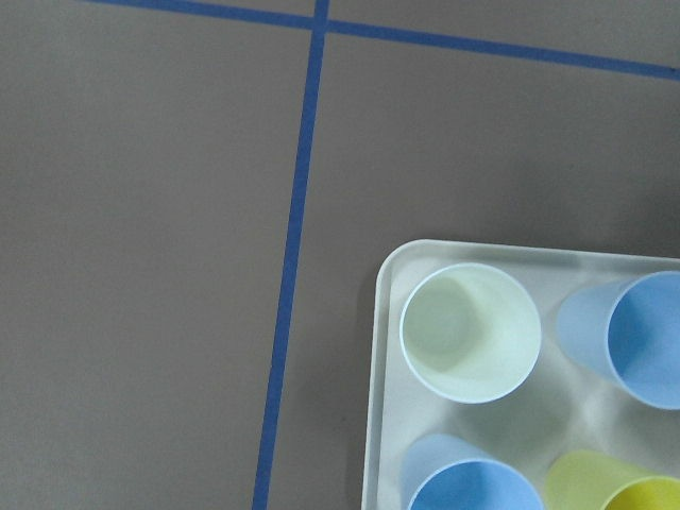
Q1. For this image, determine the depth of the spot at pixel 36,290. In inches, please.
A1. 13.5 in

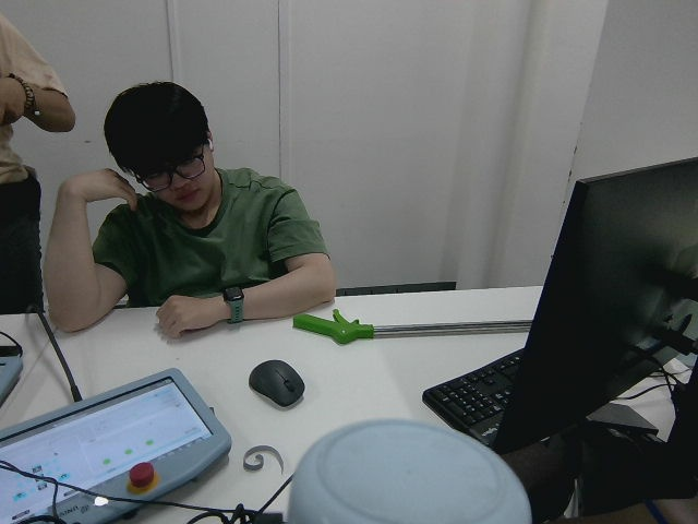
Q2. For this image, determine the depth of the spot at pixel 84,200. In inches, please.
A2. 37.1 in

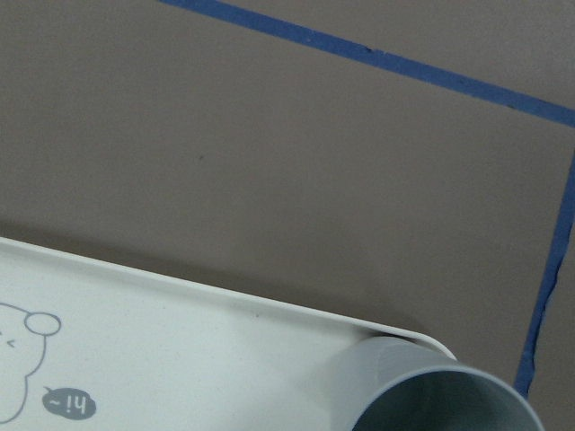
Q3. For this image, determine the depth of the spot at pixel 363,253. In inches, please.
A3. 9.1 in

